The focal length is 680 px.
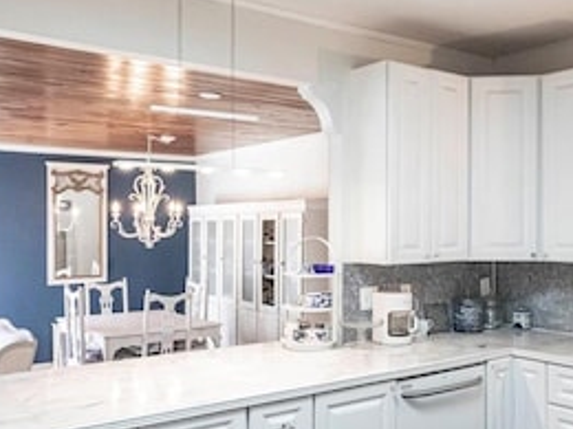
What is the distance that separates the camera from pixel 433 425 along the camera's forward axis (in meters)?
3.09

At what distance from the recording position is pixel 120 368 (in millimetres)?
3082

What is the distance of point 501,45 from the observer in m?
3.94

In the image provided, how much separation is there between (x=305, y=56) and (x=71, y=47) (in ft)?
3.78

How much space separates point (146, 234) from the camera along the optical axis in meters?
6.11

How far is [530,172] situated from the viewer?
142 inches

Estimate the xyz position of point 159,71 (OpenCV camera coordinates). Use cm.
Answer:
(-66, -77, 375)

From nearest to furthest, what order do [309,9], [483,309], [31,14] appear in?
1. [31,14]
2. [309,9]
3. [483,309]

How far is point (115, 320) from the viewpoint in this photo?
20.8 ft

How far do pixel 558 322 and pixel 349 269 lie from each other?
1.27 meters

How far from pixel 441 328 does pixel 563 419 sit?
1.02 metres

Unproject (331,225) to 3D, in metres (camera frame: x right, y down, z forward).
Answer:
(0.26, 0.06, 3.74)

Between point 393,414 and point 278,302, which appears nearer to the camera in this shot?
point 393,414

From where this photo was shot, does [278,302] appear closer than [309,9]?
No

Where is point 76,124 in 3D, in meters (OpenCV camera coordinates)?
(-1.69, -0.74, 5.84)

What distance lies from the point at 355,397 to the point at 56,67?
90.6 inches

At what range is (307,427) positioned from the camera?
2.73m

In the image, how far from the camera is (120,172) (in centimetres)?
813

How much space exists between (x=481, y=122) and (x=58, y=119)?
3.46 m

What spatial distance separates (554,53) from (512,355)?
1.79m

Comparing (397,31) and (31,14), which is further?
(397,31)

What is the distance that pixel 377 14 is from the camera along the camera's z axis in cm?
343

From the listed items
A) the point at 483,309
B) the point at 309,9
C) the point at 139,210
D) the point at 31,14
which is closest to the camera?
the point at 31,14
